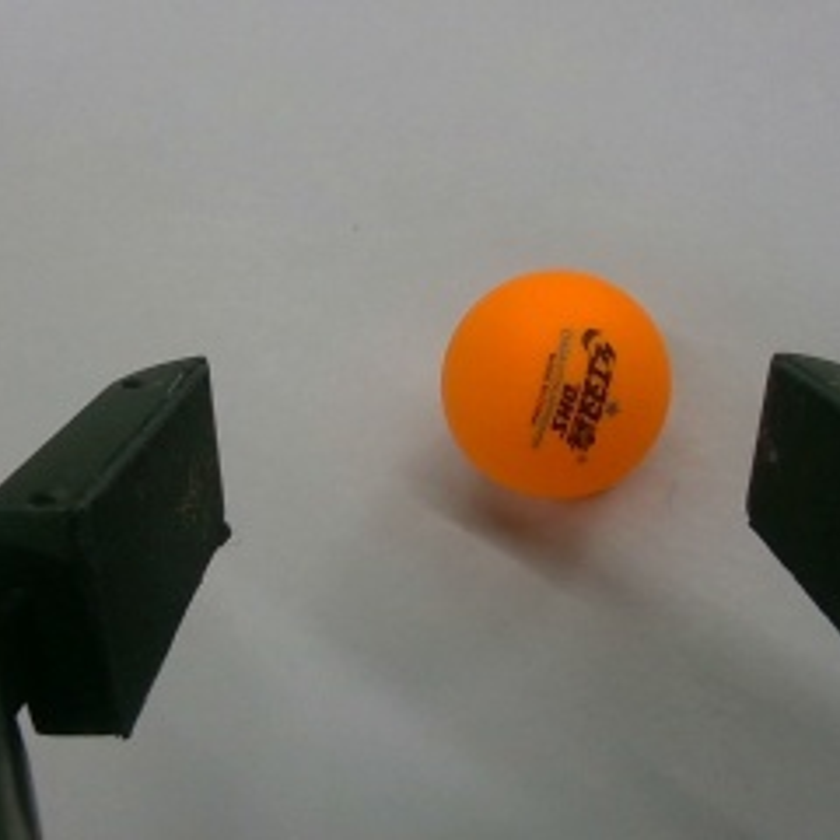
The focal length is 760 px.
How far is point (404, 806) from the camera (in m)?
0.12
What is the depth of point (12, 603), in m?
0.07
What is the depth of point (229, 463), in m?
0.15
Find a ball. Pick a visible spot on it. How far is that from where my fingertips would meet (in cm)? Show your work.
Where the fingertips would meet: pixel (492, 478), depth ~ 11.2 cm
Ball: pixel (554, 386), depth ~ 11.6 cm
Forward = object depth - fingertip depth = 11.6 - 11.2 = 0.4 cm
Right of the fingertips ~ 1.0 cm
Down from the fingertips ~ -1.4 cm
Distance = sqrt(forward**2 + right**2 + down**2) = sqrt(0.4**2 + 1.0**2 + (-1.4)**2) = 1.8 cm
